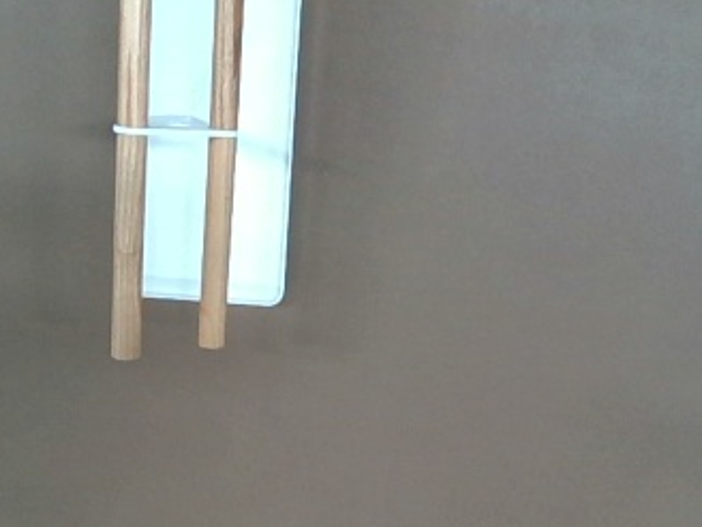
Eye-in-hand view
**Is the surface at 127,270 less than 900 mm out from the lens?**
yes

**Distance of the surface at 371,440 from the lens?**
approx. 583 mm

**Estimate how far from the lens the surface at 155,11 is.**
approx. 523 mm

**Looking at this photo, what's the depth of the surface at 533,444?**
approx. 583 mm

